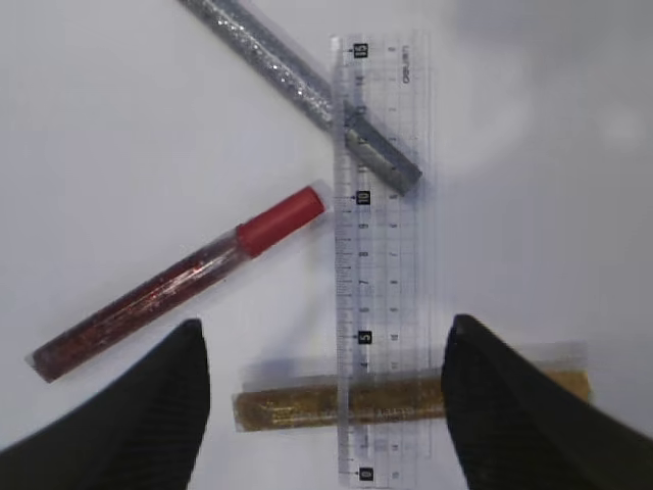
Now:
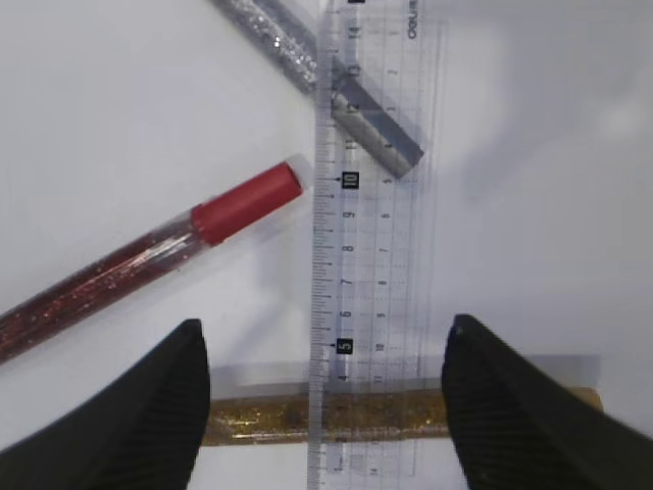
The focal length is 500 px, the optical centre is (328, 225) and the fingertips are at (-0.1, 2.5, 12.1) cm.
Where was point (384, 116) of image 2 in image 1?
[387, 145]
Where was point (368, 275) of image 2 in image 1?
[381, 276]
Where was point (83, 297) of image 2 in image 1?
[149, 304]
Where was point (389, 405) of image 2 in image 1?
[405, 388]
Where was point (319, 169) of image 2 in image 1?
[338, 190]
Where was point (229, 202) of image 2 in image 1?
[265, 220]
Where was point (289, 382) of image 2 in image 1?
[322, 371]
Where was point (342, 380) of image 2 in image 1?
[364, 366]
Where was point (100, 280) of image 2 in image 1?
[163, 289]
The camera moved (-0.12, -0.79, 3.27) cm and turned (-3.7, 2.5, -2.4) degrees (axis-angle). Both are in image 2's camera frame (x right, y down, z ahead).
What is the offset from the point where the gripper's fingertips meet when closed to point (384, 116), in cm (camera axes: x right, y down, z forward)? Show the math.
In image 1: (387, 145)
Lens distortion: small
Corrected for the turn = (387, 145) rotated by (3.7, -2.5, 2.4) degrees = (370, 114)
Parallax in x = 370 - 384 = -14 px
Pixels from centre = 370 - 328 = 42 px
Depth = (focal length * move right - pixels from centre * move ahead) / parallax = (500 * (-0.12) - 42 * 3.27) / (-14) = (-60 - 137.34) / (-14) = -197.34 / (-14) = 14.1 cm
Right of the camera = (x - centre x) * depth / focal length = (384 - 328) * 14.1 / 500 = 1.6 cm
Down from the camera = (y - centre y) * depth / focal length = (116 - 225) * 14.1 / 500 = -3.1 cm
Offset = (right, down, depth) - fingertips = (1.6, -3.1, 14.1) - (-0.1, 2.5, 12.1) = (1.7, -5.6, 2.0) cm
Between the fingers? no
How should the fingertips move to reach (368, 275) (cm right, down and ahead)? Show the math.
In image 1: (381, 276)
Lens distortion: small
Corrected for the turn = (381, 276) rotated by (3.7, -2.5, 2.4) degrees = (357, 245)
Parallax in y = 245 - 275 = -30 px
Pixels from centre = 245 - 225 = 20 px
Depth = (focal length * move down - pixels from centre * move ahead) / parallax = (500 * (-0.79) - 20 * 3.27) / (-30) = (-395 - 65.4) / (-30) = -460.4 / (-30) = 15.3 cm
Right of the camera = (x - centre x) * depth / focal length = (368 - 328) * 15.3 / 500 = 1.2 cm
Down from the camera = (y - centre y) * depth / focal length = (275 - 225) * 15.3 / 500 = 1.5 cm
Offset = (right, down, depth) - fingertips = (1.2, 1.5, 15.3) - (-0.1, 2.5, 12.1) = (1.3, -1.0, 3.2) cm
Between the fingers? no
